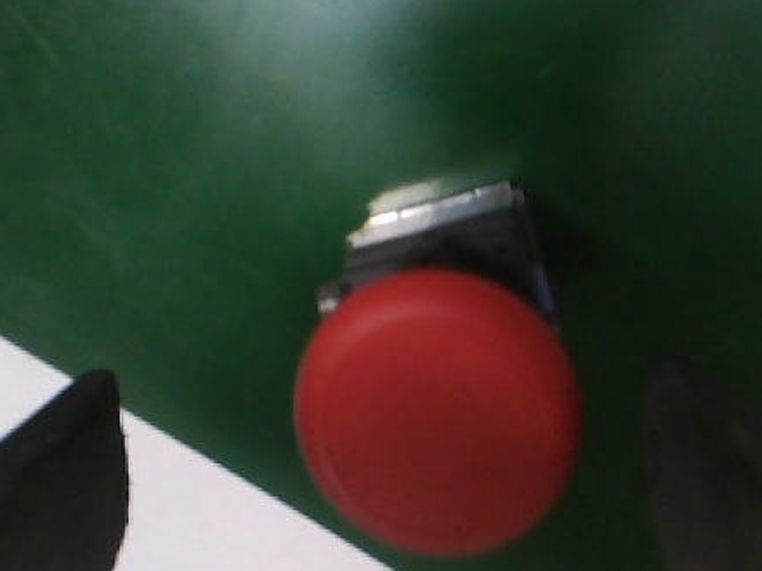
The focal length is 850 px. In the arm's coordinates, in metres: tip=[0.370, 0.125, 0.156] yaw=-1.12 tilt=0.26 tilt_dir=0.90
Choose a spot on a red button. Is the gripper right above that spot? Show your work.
Red button: pixel (440, 394)
Going straight down, the gripper lands at: (401, 426)
Error right in the picture ~ 0.004 m
Error up in the picture ~ 0.005 m
Picture right, in the arm's axes = (cos(yaw), sin(yaw)) = (cos(-1.12), sin(-1.12)) = (0.436, -0.900)
Picture up, in the arm's axes = (-sin(yaw), cos(yaw)) = (0.900, 0.436)
Move = error right * picture right + error up * picture up = 0.004 * (0.436, -0.900) + 0.005 * (0.900, 0.436) = (0.006, -0.001) m
New position = tip + move = (0.370, 0.125) + (0.006, -0.001) = (0.376, 0.124) m
Distance to move = sqrt(0.006**2 + (-0.001)**2) = 0.006 m
Lined up (within 0.02 m)? 0.006 < 0.02, so yes
